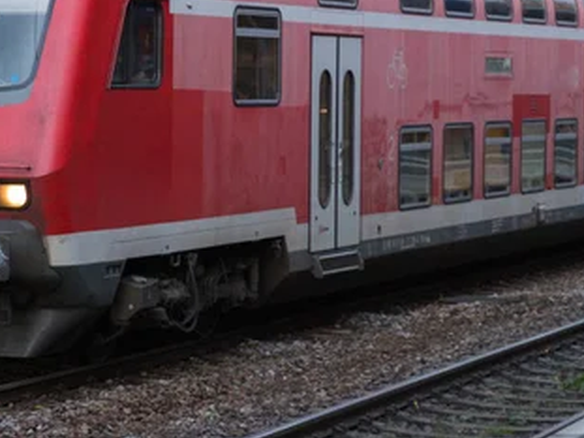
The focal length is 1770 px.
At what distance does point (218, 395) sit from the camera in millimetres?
11914

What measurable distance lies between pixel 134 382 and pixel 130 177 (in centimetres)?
156

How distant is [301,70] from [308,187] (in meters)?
0.94

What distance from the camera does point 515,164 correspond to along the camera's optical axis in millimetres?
18154

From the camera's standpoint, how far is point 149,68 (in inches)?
469

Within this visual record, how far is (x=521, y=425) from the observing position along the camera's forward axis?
11.0 metres

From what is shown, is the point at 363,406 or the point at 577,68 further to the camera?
the point at 577,68

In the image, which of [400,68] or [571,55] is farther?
[571,55]

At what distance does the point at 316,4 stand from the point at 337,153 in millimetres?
1271

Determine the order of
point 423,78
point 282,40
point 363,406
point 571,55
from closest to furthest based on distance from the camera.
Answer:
1. point 363,406
2. point 282,40
3. point 423,78
4. point 571,55

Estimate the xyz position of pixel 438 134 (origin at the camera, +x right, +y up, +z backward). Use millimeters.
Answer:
(1359, 786, -16477)

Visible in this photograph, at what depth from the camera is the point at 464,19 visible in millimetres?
16838

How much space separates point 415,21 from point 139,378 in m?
4.95

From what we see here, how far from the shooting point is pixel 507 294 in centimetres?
1795

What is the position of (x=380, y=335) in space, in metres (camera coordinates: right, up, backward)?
(0.74, -0.98, -14.92)

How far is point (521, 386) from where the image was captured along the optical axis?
1240 centimetres

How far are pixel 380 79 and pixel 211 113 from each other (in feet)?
9.78

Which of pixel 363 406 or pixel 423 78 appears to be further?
pixel 423 78

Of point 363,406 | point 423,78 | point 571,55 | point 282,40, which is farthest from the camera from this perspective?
point 571,55

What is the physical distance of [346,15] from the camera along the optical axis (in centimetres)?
1461

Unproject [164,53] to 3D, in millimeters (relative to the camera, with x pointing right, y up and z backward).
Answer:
(-872, 1130, -12026)

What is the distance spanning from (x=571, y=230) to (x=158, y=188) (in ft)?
30.7

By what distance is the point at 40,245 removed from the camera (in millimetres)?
11046
